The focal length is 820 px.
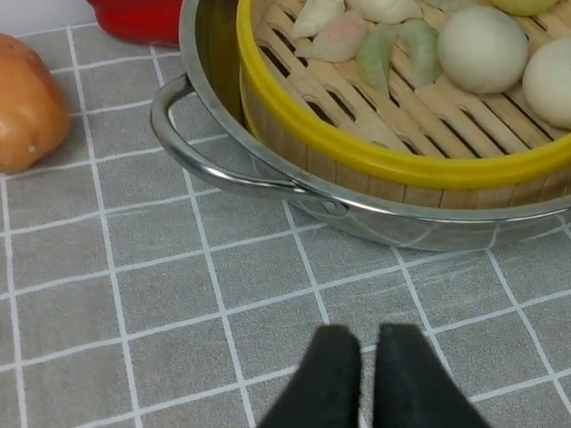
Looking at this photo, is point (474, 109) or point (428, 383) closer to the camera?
point (428, 383)

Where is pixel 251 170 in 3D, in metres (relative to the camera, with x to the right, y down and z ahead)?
(-0.018, -0.024, 0.452)

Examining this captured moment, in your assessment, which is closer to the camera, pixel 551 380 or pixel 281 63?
pixel 551 380

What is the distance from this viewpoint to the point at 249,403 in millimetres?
372

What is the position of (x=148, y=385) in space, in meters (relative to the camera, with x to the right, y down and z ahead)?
(-0.061, 0.077, 0.377)

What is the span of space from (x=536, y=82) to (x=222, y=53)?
16.5cm

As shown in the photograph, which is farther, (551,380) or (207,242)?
(207,242)

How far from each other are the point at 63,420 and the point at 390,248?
0.174 metres

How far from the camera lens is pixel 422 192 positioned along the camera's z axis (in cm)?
37.4

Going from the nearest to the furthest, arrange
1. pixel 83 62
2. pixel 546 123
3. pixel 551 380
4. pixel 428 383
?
pixel 428 383
pixel 551 380
pixel 546 123
pixel 83 62

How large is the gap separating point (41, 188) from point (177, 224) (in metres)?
0.077

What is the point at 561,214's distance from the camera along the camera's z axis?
0.359 meters

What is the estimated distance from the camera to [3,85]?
0.421m

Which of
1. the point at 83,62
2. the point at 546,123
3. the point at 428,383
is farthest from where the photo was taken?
the point at 83,62

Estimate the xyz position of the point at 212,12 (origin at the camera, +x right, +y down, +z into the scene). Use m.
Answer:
(-0.039, -0.108, 0.438)

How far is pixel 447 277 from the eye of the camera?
0.413 meters

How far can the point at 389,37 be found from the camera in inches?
17.76

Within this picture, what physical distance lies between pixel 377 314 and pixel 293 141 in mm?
94

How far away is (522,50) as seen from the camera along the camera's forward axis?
0.430 m

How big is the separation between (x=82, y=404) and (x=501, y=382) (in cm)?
18.9

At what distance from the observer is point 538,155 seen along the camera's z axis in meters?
0.366

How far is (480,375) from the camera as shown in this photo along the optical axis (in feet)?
1.249
